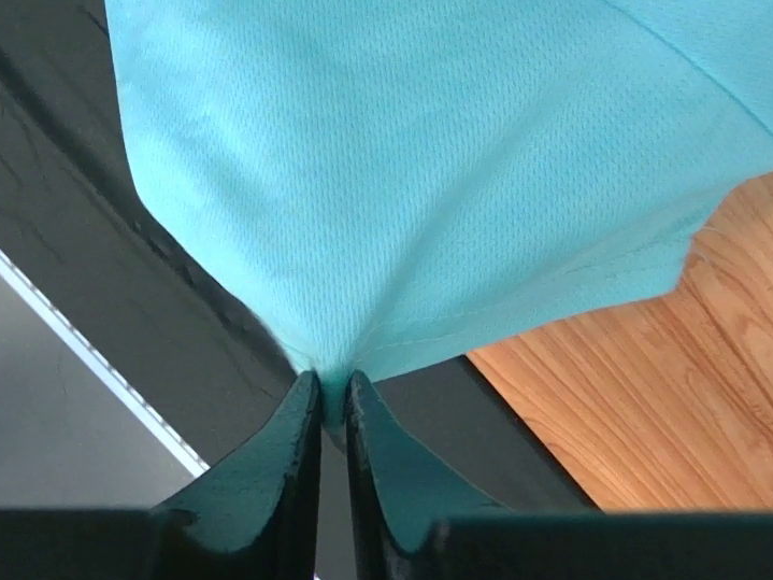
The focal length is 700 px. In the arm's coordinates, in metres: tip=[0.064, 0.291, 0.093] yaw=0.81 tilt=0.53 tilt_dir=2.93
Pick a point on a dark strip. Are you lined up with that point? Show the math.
Dark strip: pixel (65, 211)
Spot straight below the gripper: (414, 241)
Gap right in the picture ~ -0.129 m
Gap up in the picture ~ 0.000 m
Picture right, in the arm's axes = (cos(yaw), sin(yaw)) = (cos(0.81), sin(0.81)) = (0.689, 0.724)
Picture up, in the arm's axes = (-sin(yaw), cos(yaw)) = (-0.724, 0.689)
Move = gap right * picture right + gap up * picture up = -0.129 * (0.689, 0.724) + 0.000 * (-0.724, 0.689) = (-0.089, -0.093) m
Goal = tip + move = (0.064, 0.291) + (-0.089, -0.093) = (-0.025, 0.198) m
Length of the move = sqrt((-0.089)**2 + (-0.093)**2) = 0.129 m
Lined up (within 0.02 m)? 0.129 >= 0.02, so no
